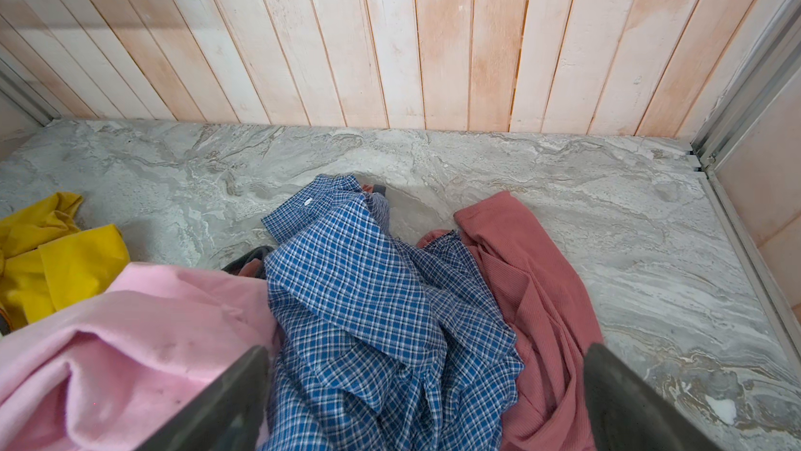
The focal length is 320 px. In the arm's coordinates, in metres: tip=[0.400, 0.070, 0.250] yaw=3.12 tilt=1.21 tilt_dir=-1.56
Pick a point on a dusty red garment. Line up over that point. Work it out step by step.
Dusty red garment: pixel (535, 283)
Spot straight below the gripper: (446, 437)
Error right in the image ~ 0.089 m
Error up in the image ~ 0.111 m
Image right, in the arm's axes = (cos(yaw), sin(yaw)) = (cos(3.12), sin(3.12)) = (-1.000, 0.022)
Image up, in the arm's axes = (-sin(yaw), cos(yaw)) = (-0.022, -1.000)
Move = error right * image right + error up * image up = 0.089 * (-1.000, 0.022) + 0.111 * (-0.022, -1.000) = (-0.091, -0.109) m
New position = tip + move = (0.400, 0.070) + (-0.091, -0.109) = (0.309, -0.039) m
Length of the move = sqrt((-0.091)**2 + (-0.109)**2) = 0.142 m
Lined up to begin with (within 0.02 m)? 0.142 >= 0.02, so no
